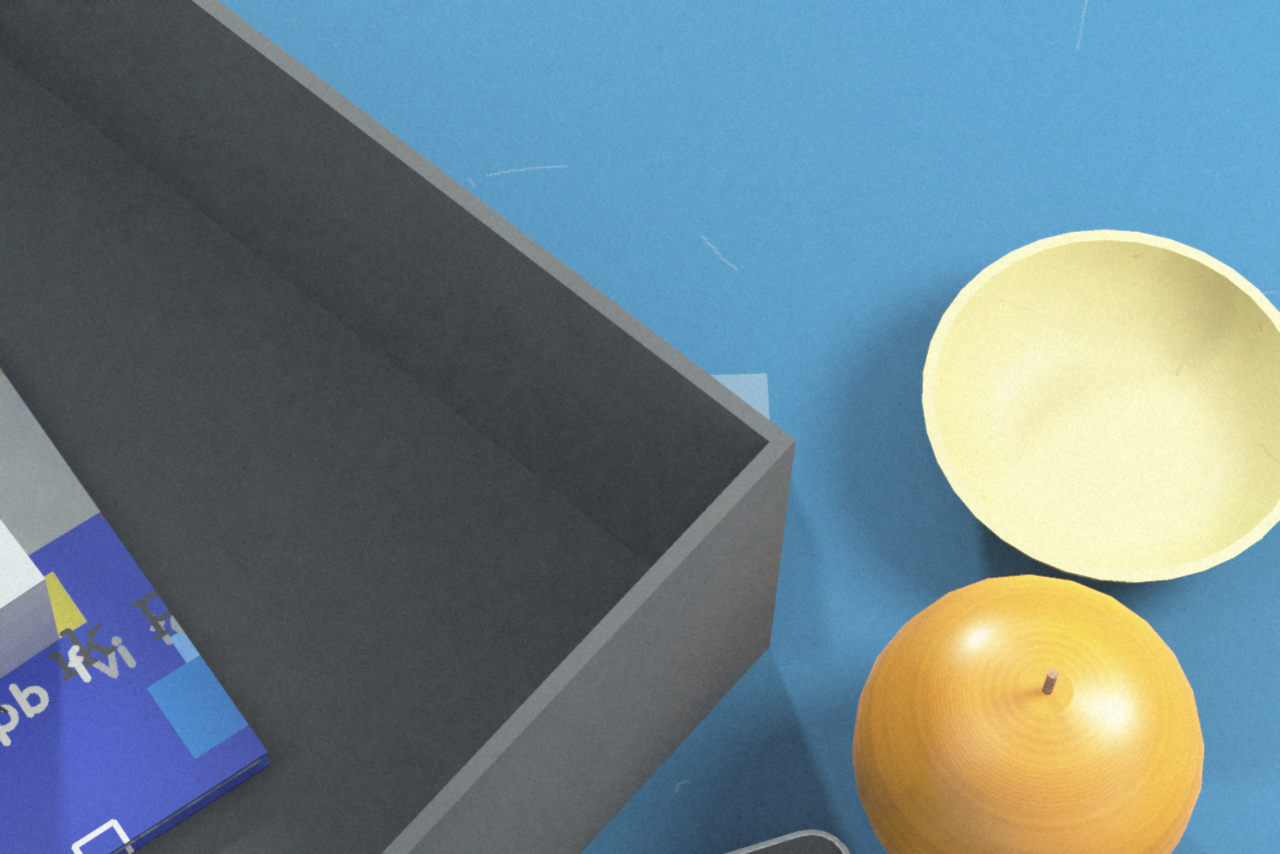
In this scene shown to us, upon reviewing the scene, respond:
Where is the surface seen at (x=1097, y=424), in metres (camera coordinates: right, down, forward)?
(0.122, -0.001, 0.823)

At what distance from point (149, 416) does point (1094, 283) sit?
255 mm

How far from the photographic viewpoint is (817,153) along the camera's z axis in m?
0.864

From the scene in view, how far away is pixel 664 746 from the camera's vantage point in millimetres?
772

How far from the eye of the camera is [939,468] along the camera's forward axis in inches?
32.31

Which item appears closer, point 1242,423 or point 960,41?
point 1242,423

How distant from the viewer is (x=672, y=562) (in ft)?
2.219

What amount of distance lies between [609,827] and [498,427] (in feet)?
0.360

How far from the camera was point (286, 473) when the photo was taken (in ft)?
2.673

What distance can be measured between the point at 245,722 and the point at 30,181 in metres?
0.177

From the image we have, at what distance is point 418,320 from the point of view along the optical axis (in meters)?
0.792

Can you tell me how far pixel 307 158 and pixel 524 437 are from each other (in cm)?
9.4

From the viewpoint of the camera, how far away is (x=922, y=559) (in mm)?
809

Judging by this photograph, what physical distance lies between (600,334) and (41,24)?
210 mm

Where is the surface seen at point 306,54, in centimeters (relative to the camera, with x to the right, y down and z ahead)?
(-9.5, -10.6, 87.7)

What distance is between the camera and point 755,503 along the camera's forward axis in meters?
0.696

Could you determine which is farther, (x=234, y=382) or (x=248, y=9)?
(x=248, y=9)

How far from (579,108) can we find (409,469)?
123 mm

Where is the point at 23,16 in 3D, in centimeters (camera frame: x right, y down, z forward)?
(-16.7, -11.1, 83.6)

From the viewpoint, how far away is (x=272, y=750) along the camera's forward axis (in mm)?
780

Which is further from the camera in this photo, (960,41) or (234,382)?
(960,41)
